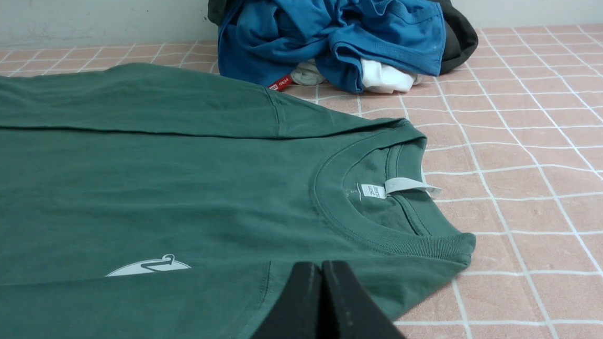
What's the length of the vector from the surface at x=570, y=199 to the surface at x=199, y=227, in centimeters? About 28.8 cm.
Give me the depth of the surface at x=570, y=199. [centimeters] About 37.2 cm.
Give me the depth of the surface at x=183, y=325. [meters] About 0.290 m.
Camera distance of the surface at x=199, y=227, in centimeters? About 35.8 cm.
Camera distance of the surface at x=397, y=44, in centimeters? About 53.7 cm.
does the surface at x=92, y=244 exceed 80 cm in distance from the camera No.
